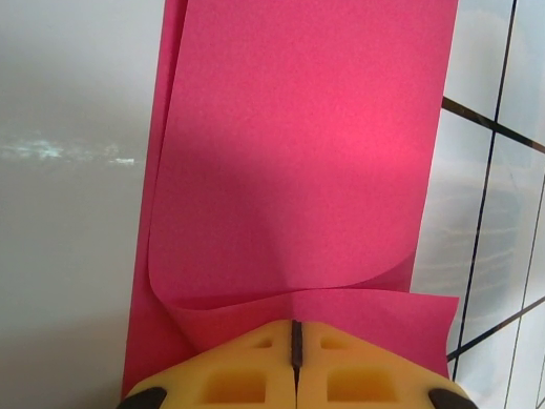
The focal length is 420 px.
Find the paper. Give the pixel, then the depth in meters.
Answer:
[293,125], 0.089 meters

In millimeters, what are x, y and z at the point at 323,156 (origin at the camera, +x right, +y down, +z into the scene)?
(12, -11, 97)

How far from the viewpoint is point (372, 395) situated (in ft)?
0.242

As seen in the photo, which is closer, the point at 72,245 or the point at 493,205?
the point at 72,245

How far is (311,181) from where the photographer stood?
9.6 cm

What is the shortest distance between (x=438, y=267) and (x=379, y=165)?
2.42 inches

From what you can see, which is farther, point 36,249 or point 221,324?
point 221,324

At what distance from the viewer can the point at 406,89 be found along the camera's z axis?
0.117 m

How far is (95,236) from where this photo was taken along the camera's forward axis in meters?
0.064

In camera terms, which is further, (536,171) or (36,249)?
(536,171)

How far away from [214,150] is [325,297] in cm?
5.0

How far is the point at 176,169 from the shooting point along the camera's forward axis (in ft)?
0.237

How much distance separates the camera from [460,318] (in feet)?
0.583

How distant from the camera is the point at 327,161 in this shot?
3.88 inches

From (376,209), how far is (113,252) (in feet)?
0.241

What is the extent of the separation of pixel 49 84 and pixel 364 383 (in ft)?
0.224

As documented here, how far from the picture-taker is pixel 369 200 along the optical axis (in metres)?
0.113

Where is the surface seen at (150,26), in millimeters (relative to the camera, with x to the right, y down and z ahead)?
(-19, -28, 64)
